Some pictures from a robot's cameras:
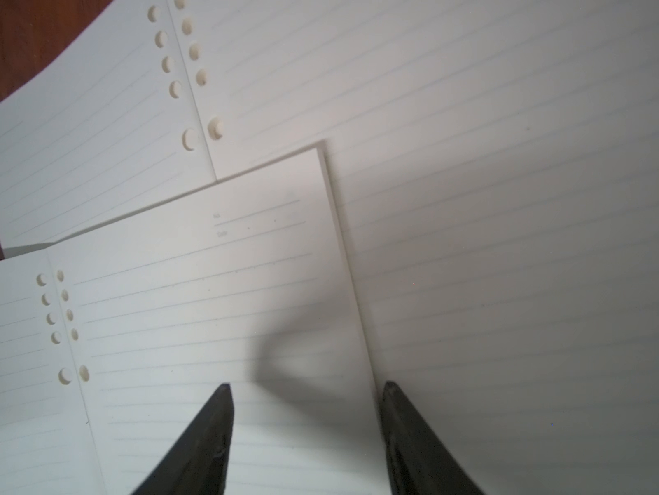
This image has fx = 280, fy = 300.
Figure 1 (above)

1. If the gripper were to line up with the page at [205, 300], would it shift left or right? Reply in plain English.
I'm going with left.
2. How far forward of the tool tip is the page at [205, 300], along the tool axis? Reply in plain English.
Around 2.9 cm to go.
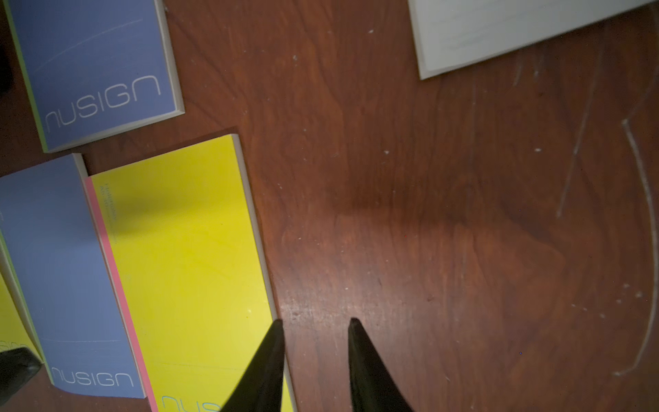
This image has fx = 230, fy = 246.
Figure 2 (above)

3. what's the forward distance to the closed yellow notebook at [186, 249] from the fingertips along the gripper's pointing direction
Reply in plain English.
7.5 cm forward.
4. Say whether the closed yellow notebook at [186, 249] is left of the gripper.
Yep.
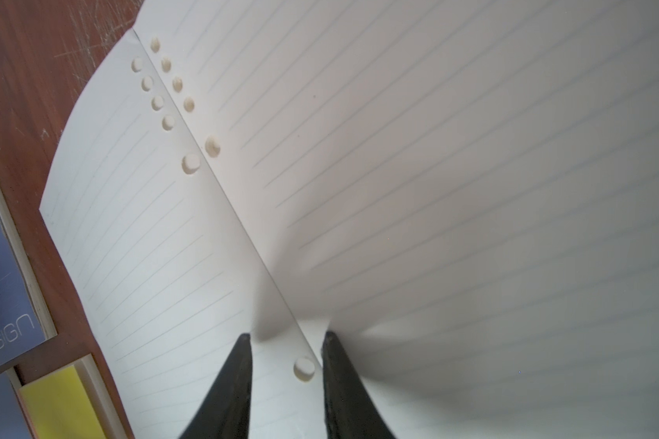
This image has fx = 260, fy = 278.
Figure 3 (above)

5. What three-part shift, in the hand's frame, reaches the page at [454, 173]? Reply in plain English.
4.4 cm to the right, 6.3 cm up and 0.5 cm forward from the fingertips.
